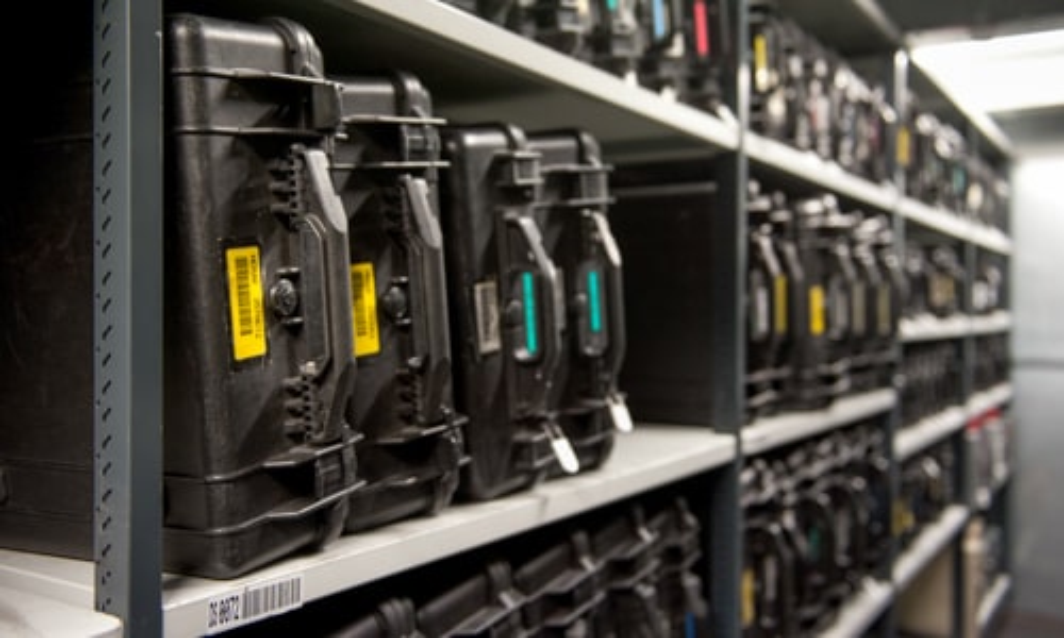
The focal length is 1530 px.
The physical length of the teal label on case @ (530, 311) comes to roughly 8 centimeters.
The z-distance from the camera to the black hard case @ (301, 313) is 124 centimeters.
For the case handle @ (426, 292) versus the black hard case @ (301, 313), the larger object is the black hard case.
The longest visible dimension of the yellow label on case @ (245, 303) is 9 centimeters.
